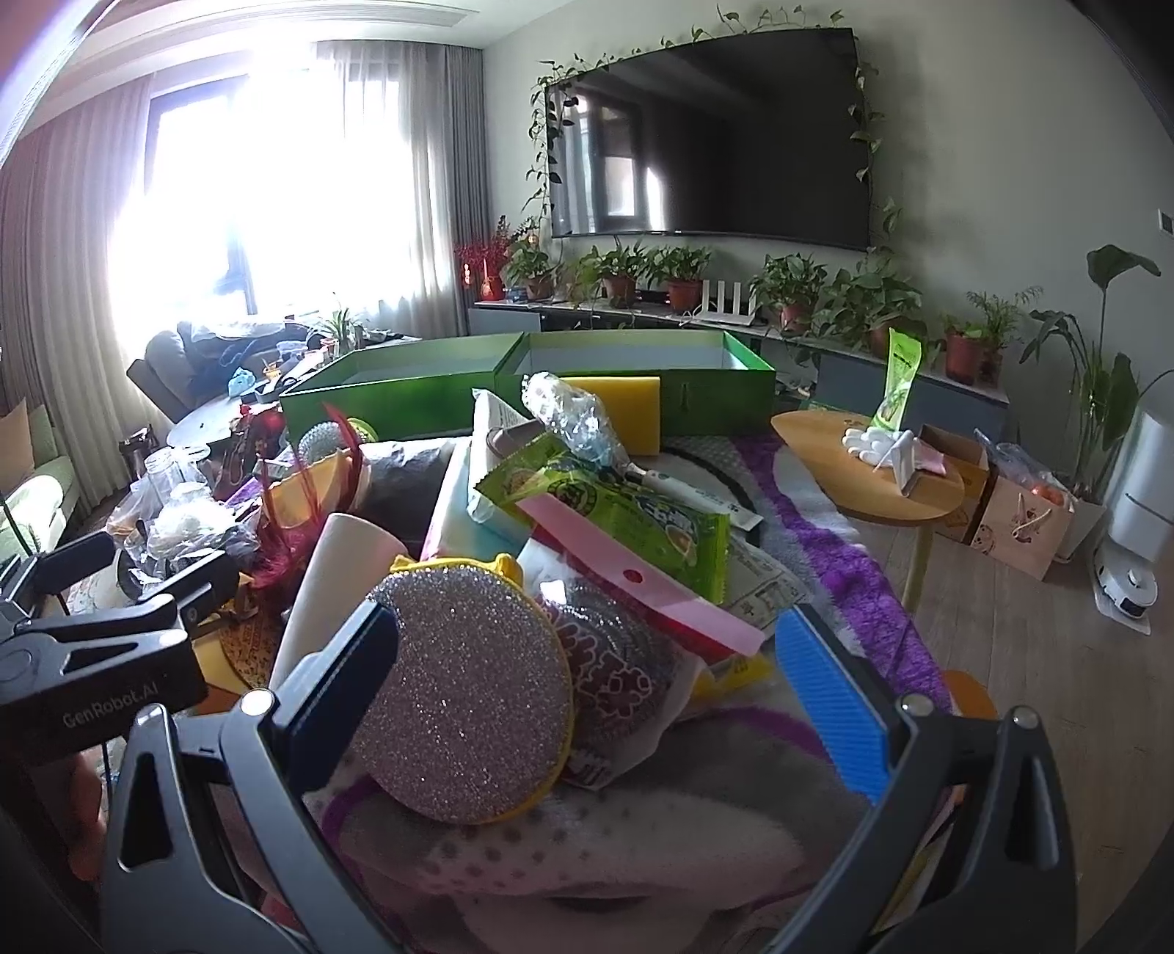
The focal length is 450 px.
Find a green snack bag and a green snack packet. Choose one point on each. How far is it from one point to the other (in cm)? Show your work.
Green snack bag: pixel (902, 349), depth ≈ 63.5 cm
Green snack packet: pixel (682, 541), depth ≈ 21.4 cm
Gap across the image ≈ 57.1 cm
Depth gap = 63.5 - 21.4 = 42.1 cm
Distance = √(gap across the image² + depth gap²) = √(57.1² + 42.1²) = 70.9 cm
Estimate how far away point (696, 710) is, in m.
0.18
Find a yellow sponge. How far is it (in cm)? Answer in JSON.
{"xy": [629, 398], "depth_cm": 38.1}
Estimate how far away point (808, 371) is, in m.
1.60
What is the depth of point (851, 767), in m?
0.06
